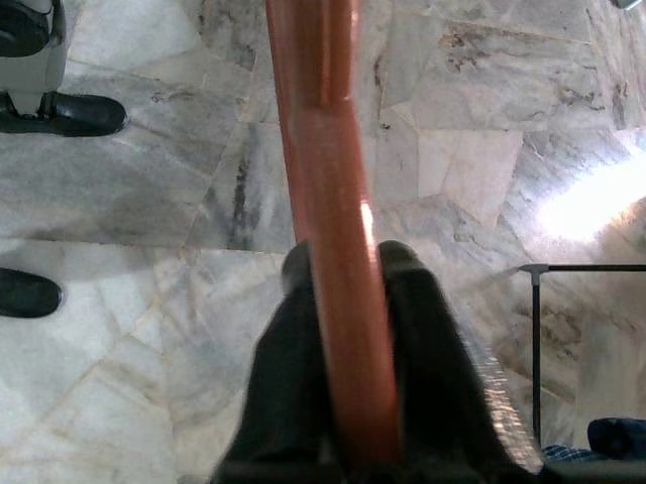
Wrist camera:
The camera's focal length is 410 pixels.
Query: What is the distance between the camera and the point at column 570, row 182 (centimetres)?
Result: 123.6
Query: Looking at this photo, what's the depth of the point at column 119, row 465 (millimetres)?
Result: 663
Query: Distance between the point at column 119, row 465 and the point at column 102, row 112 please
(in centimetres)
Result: 57.5
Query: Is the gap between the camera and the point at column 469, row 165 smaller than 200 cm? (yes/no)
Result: yes
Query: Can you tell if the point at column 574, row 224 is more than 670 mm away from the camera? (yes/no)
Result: yes
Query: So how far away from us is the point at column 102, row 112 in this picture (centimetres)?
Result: 67.0
